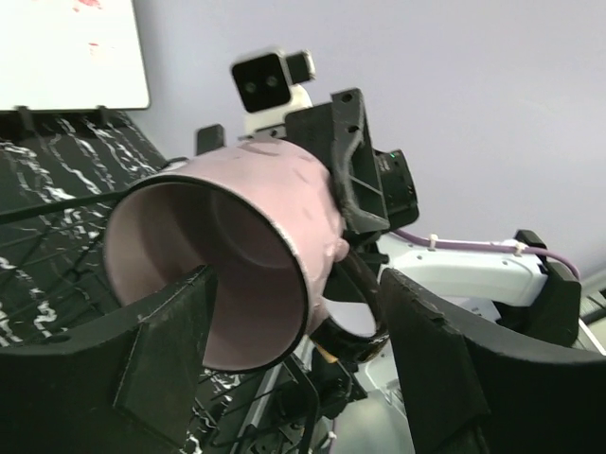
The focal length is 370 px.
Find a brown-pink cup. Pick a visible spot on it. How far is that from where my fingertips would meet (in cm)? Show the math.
Where the fingertips would meet: pixel (299, 278), depth ~ 14.9 cm
Brown-pink cup: pixel (270, 259), depth ~ 21.4 cm
Ahead = object depth - fingertip depth = 21.4 - 14.9 = 6.5 cm
Right of the fingertips ~ -1.8 cm
Down from the fingertips ~ -0.2 cm
Distance = sqrt(ahead**2 + right**2 + down**2) = sqrt(6.5**2 + (-1.8)**2 + (-0.2)**2) = 6.7 cm
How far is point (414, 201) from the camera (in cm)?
33.2
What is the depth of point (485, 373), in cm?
6.6
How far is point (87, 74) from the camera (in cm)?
57.9
